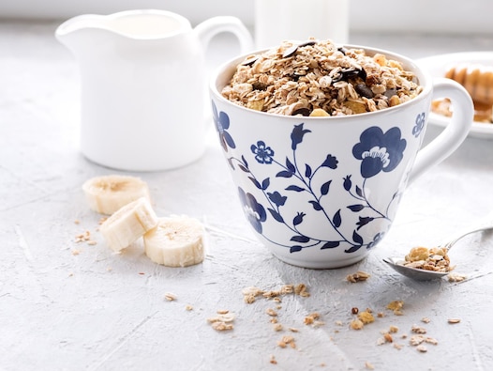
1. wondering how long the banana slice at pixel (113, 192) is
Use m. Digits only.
0.032
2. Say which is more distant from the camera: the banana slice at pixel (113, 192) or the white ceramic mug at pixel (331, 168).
banana slice
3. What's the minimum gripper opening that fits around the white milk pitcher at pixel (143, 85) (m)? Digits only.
0.085
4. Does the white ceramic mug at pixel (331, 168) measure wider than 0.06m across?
Yes
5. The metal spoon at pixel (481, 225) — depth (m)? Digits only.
0.628
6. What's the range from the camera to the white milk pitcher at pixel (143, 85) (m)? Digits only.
0.677
